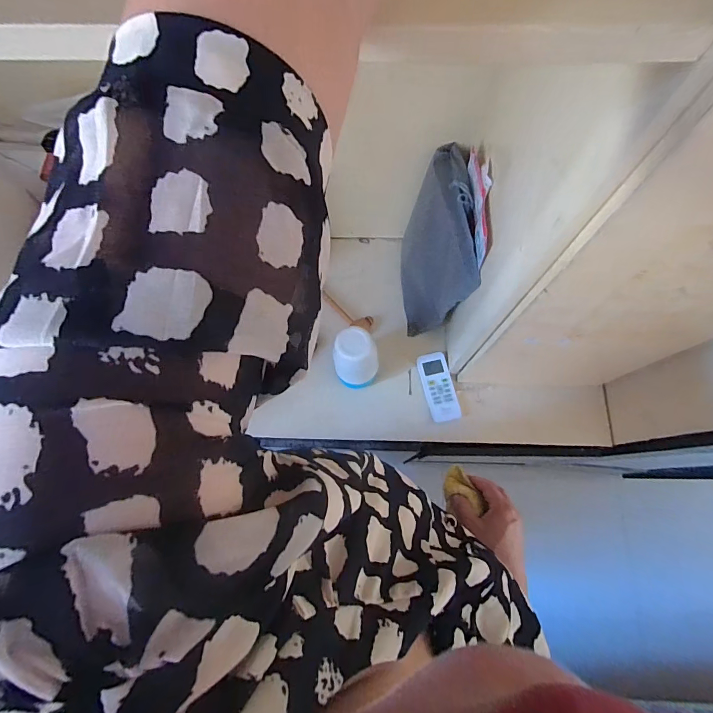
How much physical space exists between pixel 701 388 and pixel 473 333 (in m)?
0.319

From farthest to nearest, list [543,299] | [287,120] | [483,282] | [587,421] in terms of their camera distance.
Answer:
1. [587,421]
2. [483,282]
3. [543,299]
4. [287,120]

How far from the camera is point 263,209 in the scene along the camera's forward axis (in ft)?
0.365

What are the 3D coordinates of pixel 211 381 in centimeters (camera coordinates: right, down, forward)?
(-4.3, 0.7, 11.8)

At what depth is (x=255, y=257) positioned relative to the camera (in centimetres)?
11.3

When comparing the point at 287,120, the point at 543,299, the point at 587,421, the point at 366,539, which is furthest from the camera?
the point at 587,421

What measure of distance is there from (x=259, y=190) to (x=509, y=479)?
1901 millimetres

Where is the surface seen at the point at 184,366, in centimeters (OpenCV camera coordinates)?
(-4.8, 0.3, 11.1)

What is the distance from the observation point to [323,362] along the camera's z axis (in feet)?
2.609

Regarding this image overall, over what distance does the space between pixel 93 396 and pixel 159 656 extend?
6.5 centimetres

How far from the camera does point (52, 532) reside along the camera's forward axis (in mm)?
93

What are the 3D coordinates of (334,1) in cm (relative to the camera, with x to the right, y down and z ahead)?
(-0.7, -12.2, 13.7)

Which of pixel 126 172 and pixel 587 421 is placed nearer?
pixel 126 172

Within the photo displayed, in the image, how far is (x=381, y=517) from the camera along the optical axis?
24.2 centimetres

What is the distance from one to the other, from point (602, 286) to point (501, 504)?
0.270 m

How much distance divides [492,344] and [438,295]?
0.155m

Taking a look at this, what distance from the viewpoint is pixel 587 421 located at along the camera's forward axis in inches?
29.53

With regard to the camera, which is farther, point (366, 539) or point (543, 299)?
point (543, 299)

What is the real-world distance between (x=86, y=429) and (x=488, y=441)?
2.460ft

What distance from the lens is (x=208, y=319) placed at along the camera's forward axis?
0.352ft

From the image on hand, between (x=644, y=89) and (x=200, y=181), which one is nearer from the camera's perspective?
(x=200, y=181)

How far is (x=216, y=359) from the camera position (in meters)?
0.119

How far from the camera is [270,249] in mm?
115
